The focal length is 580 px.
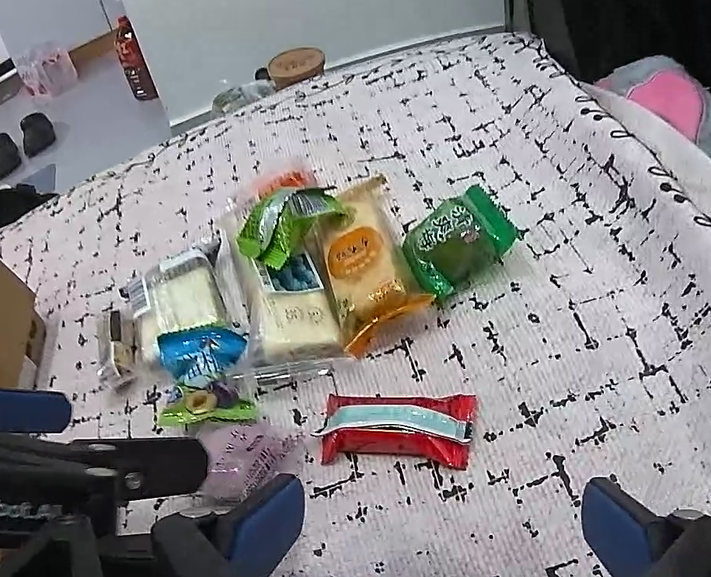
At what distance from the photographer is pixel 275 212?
11.37 inches

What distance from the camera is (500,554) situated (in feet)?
0.637

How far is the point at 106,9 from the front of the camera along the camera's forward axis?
6.998 ft

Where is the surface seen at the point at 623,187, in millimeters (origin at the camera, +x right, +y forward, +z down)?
(133, 269, -54)

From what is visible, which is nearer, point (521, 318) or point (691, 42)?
point (521, 318)

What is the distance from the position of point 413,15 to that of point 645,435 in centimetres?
138.9

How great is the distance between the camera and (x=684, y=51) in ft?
1.036

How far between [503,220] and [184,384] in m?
0.171

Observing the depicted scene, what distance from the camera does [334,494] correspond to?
23.2cm

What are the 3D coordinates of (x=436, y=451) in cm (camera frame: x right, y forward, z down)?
(3.2, 22.8, 6.6)

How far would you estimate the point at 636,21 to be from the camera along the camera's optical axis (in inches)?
12.92

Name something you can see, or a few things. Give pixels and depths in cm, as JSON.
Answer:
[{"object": "red pack", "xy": [399, 428], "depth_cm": 23.5}]

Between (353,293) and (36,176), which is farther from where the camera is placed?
(36,176)

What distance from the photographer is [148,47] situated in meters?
1.286

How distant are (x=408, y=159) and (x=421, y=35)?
1195mm

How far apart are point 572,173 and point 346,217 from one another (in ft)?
0.415

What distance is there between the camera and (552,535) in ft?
0.633
